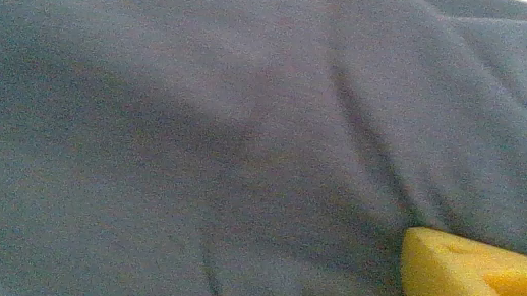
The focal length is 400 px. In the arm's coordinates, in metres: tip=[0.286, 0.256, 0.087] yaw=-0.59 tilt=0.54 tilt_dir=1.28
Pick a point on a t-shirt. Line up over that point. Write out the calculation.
T-shirt: pixel (170, 178)
Where the gripper would land: (283, 245)
Gap right in the picture ≈ -0.028 m
Gap up in the picture ≈ 0.015 m
Picture right, in the arm's axes = (cos(yaw), sin(yaw)) = (cos(-0.59), sin(-0.59)) = (0.831, -0.556)
Picture up, in the arm's axes = (-sin(yaw), cos(yaw)) = (0.556, 0.831)
Move = gap right × picture right + gap up × picture up = -0.028 × (0.831, -0.556) + 0.015 × (0.556, 0.831) = (-0.015, 0.028) m
Goal = tip + move = (0.286, 0.256) + (-0.015, 0.028) = (0.271, 0.284) m
Length of the move = √((-0.015)² + 0.028²) = 0.032 m
Lined up before moving (within 0.02 m)? 0.032 ≥ 0.02, so no
